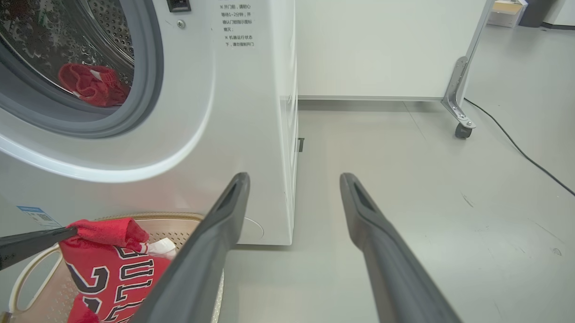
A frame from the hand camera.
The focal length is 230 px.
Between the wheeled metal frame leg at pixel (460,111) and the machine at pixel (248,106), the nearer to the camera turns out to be the machine.
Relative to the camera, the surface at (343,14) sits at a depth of 68.1 centimeters.
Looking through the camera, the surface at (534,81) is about 105.6 centimeters away.
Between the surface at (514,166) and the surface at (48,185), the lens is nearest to the surface at (48,185).
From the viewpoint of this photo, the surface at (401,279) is 6.0 centimeters away.
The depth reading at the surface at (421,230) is 49.9 centimeters.
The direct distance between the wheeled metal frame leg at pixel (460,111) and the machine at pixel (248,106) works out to 83.2 centimeters.
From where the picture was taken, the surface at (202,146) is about 29.4 centimeters away.
